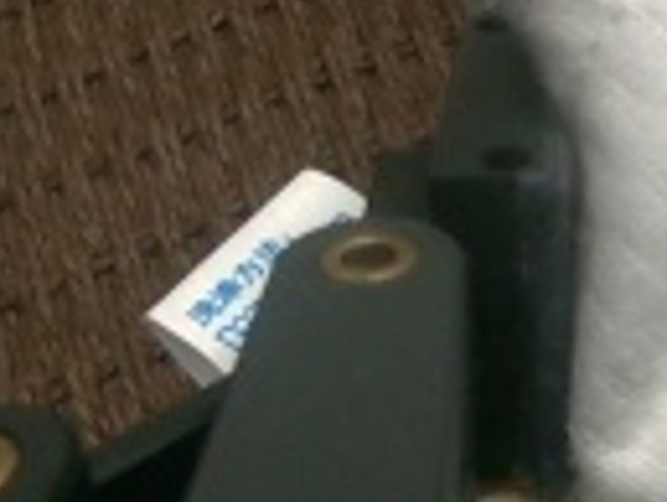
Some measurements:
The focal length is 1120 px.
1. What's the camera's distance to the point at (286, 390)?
0.068 m
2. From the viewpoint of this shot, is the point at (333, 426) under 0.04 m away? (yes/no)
no
